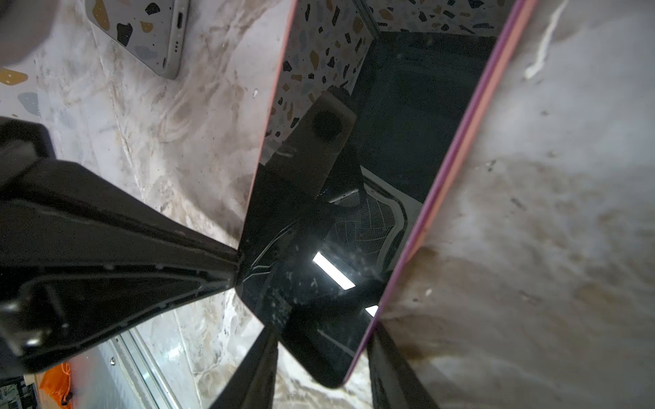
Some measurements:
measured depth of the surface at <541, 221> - 65 mm
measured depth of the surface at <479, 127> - 70 mm
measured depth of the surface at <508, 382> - 73 mm
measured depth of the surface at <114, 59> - 206 mm
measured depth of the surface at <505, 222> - 69 mm
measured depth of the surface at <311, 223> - 96 mm
